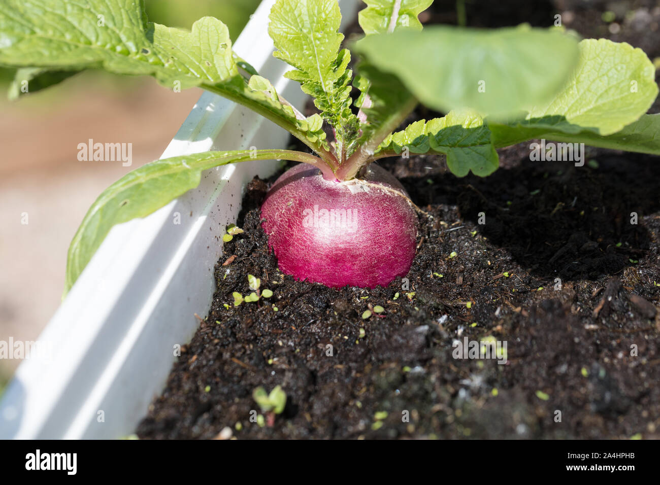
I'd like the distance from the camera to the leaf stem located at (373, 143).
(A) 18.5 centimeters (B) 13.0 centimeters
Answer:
A
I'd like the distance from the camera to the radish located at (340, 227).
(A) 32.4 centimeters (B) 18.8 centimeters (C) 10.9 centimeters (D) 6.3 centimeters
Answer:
B
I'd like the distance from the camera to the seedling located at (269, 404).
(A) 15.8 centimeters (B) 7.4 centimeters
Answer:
A
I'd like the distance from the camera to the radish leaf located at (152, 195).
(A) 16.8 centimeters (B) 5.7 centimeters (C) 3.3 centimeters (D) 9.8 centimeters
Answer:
A
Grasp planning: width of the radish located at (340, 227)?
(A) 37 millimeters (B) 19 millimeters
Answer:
A
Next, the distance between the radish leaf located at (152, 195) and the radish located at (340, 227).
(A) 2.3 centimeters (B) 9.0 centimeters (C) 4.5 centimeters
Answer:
C
